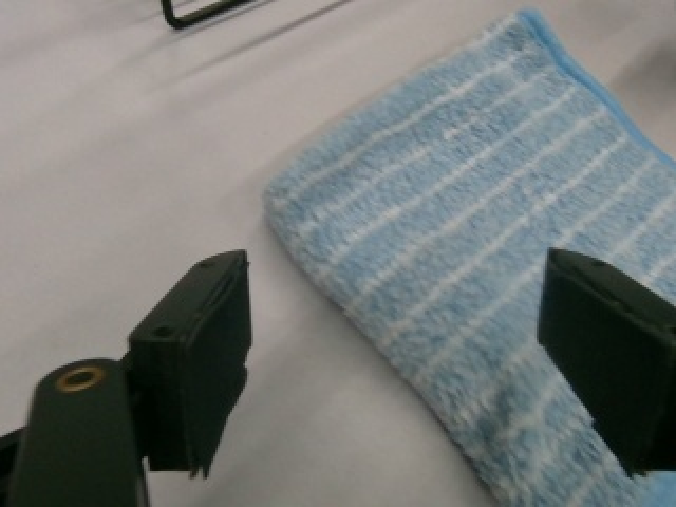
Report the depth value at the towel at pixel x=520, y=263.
6.1 in
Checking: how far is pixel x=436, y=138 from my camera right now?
6.6 in
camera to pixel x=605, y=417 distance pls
3.3 in
